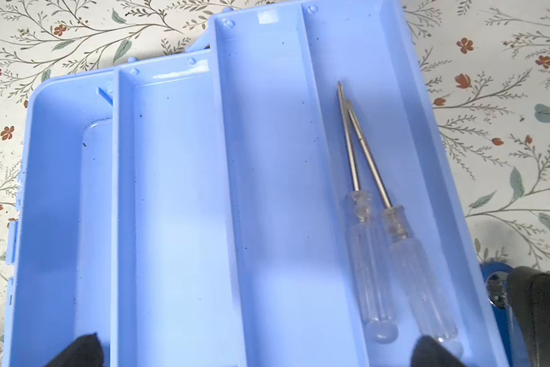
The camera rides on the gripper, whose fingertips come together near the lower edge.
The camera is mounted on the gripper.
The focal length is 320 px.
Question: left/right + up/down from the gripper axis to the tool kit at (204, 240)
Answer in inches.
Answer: 1.4 inches left, then 2.2 inches down.

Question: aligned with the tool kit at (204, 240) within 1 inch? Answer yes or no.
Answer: No.

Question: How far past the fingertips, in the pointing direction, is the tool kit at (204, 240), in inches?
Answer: 4.8 inches.

